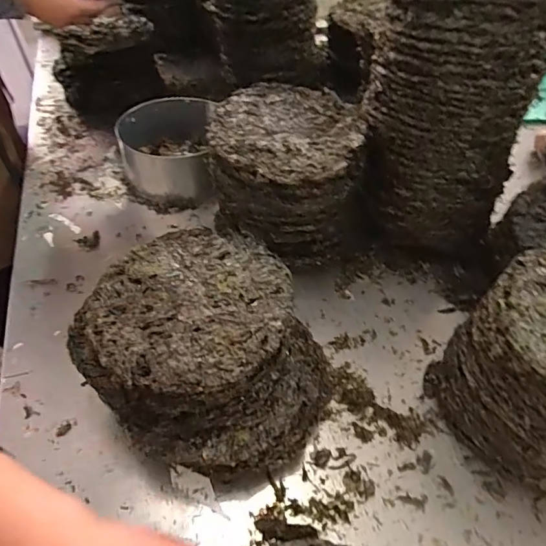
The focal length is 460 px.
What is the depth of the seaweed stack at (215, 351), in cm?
47.0
